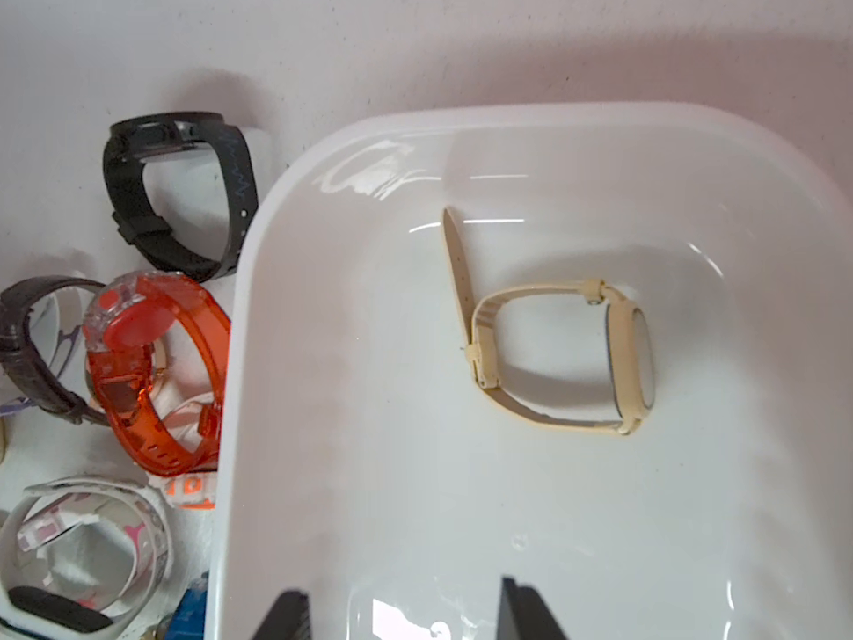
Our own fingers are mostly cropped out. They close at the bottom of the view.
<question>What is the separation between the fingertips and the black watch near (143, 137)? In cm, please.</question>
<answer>Around 19.9 centimeters</answer>
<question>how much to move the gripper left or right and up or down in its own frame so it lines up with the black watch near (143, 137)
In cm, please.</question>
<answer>Left: 10.6 centimeters, up: 3.3 centimeters</answer>
